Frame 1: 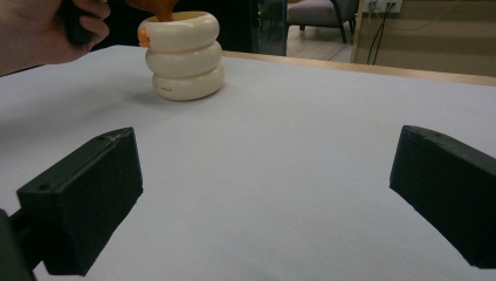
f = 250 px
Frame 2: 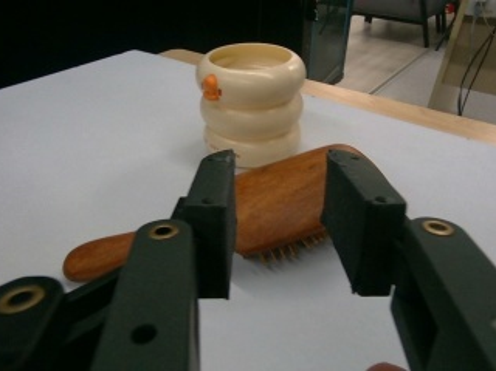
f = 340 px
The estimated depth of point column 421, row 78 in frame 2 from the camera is two hundred forty-four centimetres.
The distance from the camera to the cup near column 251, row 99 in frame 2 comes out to thirty centimetres.
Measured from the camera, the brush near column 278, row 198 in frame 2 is twenty-four centimetres away.
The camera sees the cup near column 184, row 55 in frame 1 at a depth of thirty-one centimetres.
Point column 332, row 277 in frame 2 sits twenty-four centimetres from the camera.
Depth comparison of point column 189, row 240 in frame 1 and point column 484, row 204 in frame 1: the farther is point column 189, row 240 in frame 1.
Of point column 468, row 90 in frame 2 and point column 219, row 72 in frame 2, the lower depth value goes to point column 219, row 72 in frame 2.
